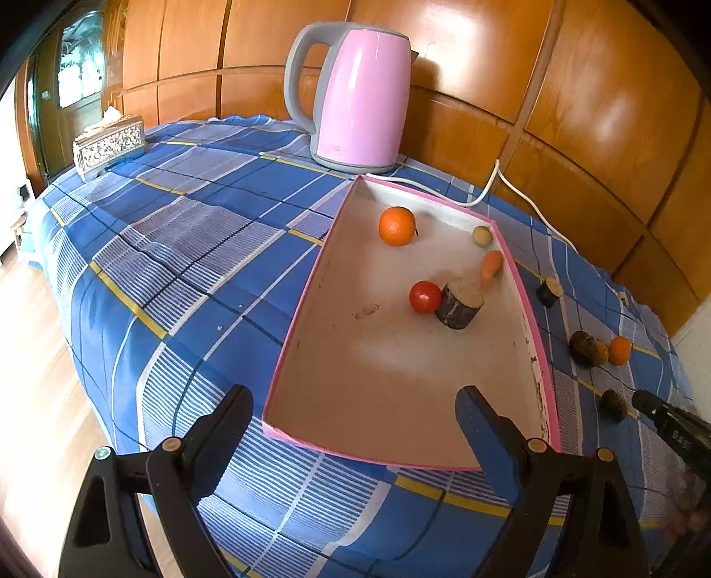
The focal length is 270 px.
If a lamp at the camera lit two equally pale objects, which would get less light, the dark cut cylinder at 460,303 or the pink kettle?
Answer:
The pink kettle
If a line-scan sensor read this frame column by column starting from the right edge, which would it capture first, the pink kettle or the beige ball?
Answer:
The beige ball
After a horizontal flip of this frame, like a selfie preview, where would the pink-rimmed tray at 540,358 appear: left or right?
Answer:
Left
Does the dark cut cylinder at 460,303 fall short of being as far from the camera as the beige ball?
Answer:
Yes
To reach the beige ball from the image centre, should the gripper move towards or away from the image's left edge?
Answer:
Away from
